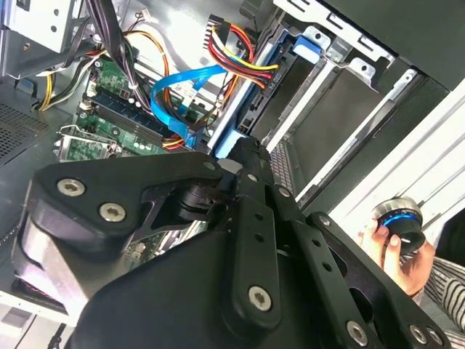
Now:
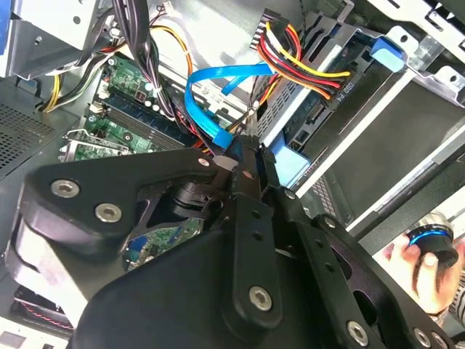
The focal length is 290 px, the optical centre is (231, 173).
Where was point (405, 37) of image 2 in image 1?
[319, 35]
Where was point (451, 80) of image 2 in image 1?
[362, 69]
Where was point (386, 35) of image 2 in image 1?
[303, 33]
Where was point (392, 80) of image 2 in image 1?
[316, 70]
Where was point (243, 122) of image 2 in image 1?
[214, 113]
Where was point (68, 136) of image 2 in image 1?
[62, 131]
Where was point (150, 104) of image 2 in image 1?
[133, 101]
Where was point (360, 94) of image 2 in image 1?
[292, 83]
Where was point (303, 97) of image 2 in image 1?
[246, 87]
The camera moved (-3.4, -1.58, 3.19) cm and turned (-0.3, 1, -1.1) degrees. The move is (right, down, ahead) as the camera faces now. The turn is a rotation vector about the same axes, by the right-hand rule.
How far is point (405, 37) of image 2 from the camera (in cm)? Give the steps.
Match in image 1: (319, 35)
Lens distortion: small
Corrected for the turn = (319, 35) rotated by (0.3, -1, 1.1) degrees = (316, 36)
Shift in x = 316 - 405 = -89 px
Pixels from centre = 316 - 231 = 85 px
Depth = (focal length · move right - pixels from centre · move ahead) / shift = (290 · (-3.4) - 85 · 3.19) / (-89) = (-986 - 271.15) / (-89) = -1257.15 / (-89) = 14.1 cm
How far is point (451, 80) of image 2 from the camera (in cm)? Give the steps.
Match in image 1: (362, 69)
Lens distortion: small
Corrected for the turn = (362, 69) rotated by (0.3, -1, 1.1) degrees = (358, 71)
Shift in x = 358 - 451 = -93 px
Pixels from centre = 358 - 231 = 127 px
Depth = (focal length · move right - pixels from centre · move ahead) / shift = (290 · (-3.4) - 127 · 3.19) / (-93) = (-986 - 405.13) / (-93) = -1391.13 / (-93) = 15.0 cm
